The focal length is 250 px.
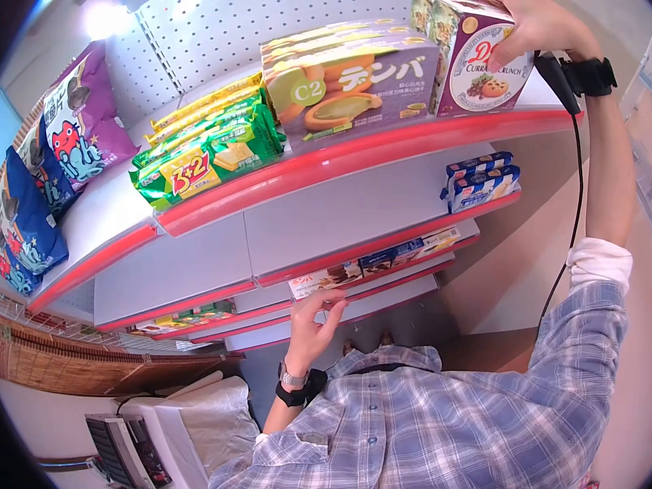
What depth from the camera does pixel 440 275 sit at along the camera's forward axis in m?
1.41

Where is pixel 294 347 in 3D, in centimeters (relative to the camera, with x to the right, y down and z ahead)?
(-5.2, 16.3, 37.1)

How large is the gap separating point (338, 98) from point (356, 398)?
1.248 ft

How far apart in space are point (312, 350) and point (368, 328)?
3.962 ft

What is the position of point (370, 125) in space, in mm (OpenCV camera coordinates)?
(42, -116, 221)

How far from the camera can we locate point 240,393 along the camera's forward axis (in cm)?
120.4

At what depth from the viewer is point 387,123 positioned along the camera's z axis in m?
0.22

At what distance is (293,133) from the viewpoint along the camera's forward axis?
0.679 ft

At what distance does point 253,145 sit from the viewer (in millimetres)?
206

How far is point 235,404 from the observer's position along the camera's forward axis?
1.15 metres

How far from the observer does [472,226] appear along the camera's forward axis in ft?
2.46

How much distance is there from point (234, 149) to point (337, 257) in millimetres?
365

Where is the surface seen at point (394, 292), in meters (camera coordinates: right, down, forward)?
(0.390, 0.277, 1.378)

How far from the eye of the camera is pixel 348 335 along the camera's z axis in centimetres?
150.5

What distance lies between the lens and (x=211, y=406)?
0.92 meters
